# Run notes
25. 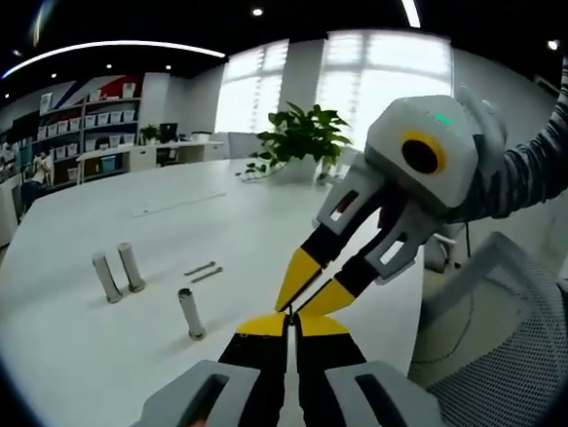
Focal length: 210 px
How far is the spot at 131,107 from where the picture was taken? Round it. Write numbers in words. three hundred sixteen centimetres
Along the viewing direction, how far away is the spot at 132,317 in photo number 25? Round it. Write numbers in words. seventeen centimetres
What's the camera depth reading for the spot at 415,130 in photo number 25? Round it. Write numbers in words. eight centimetres
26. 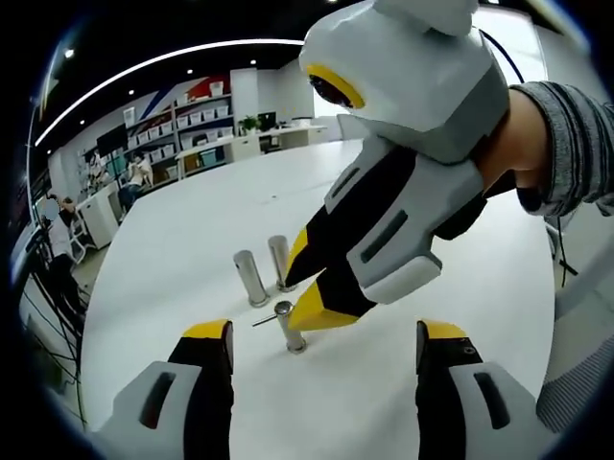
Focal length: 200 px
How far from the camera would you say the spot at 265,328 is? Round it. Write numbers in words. nineteen centimetres
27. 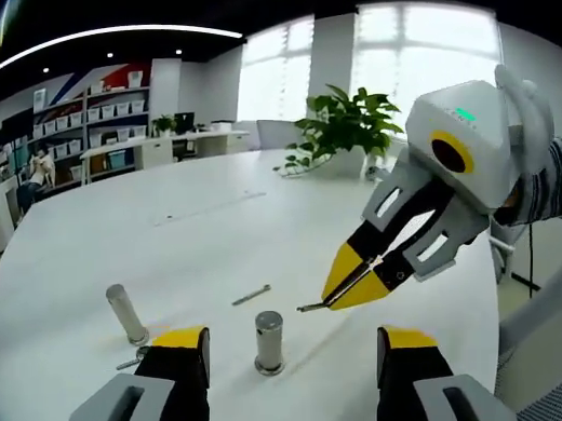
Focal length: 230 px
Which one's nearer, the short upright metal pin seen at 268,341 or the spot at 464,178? the spot at 464,178
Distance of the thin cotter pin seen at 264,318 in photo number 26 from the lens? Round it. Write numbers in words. twenty centimetres
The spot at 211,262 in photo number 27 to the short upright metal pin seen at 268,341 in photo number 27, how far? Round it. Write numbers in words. nineteen centimetres
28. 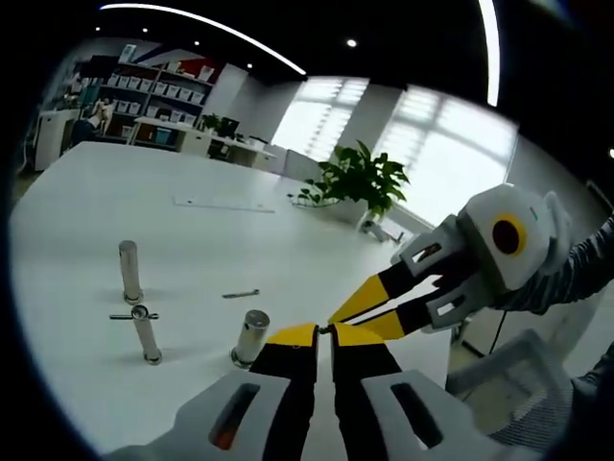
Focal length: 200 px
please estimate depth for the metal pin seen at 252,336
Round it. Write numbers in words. fourteen centimetres
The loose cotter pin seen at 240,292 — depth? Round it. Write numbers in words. twenty-four centimetres
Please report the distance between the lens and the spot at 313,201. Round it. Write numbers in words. ninety-six centimetres
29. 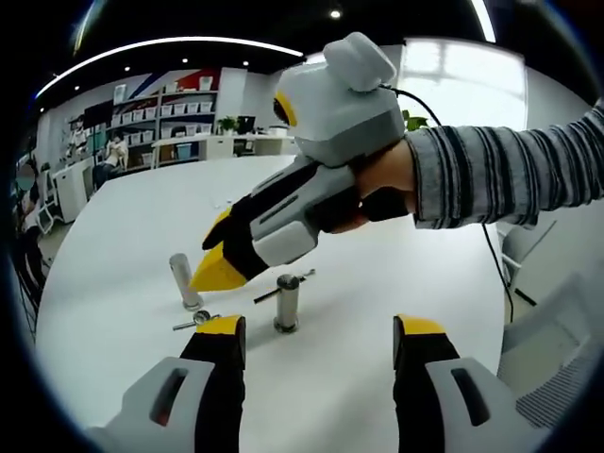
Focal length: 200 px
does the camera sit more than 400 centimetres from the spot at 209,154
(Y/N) N
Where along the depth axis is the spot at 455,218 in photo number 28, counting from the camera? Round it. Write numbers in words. fourteen centimetres
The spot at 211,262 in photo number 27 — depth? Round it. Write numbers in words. thirty-one centimetres
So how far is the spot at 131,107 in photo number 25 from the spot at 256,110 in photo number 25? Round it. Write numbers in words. two hundred ninety-four centimetres
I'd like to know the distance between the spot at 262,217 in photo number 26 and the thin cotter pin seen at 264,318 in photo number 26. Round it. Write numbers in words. twenty-four centimetres
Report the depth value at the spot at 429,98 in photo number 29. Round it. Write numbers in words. one hundred eighty-two centimetres
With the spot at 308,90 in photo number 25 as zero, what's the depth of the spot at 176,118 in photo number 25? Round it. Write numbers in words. one hundred seventy centimetres
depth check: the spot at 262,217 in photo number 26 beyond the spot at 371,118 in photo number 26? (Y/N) Y
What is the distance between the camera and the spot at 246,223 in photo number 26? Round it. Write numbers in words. thirty-eight centimetres
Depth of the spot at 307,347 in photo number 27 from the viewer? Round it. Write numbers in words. nineteen centimetres
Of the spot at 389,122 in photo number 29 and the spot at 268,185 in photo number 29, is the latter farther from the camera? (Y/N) Y
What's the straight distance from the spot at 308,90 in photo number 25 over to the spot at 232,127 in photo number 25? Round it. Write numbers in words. one hundred seventy-six centimetres
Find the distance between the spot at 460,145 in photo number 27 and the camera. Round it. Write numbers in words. eight centimetres
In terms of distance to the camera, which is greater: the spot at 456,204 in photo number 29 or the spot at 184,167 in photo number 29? the spot at 184,167 in photo number 29
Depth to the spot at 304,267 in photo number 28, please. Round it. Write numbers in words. thirty-eight centimetres
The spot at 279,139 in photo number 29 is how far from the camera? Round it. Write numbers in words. two hundred eighty-three centimetres
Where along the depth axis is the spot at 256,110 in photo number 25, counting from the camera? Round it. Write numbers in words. three hundred twenty-seven centimetres
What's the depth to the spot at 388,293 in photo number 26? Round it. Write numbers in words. eight centimetres
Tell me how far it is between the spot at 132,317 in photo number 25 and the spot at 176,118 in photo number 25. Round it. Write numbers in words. five hundred forty centimetres
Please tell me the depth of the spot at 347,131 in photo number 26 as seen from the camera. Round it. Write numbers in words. one hundred twenty-eight centimetres
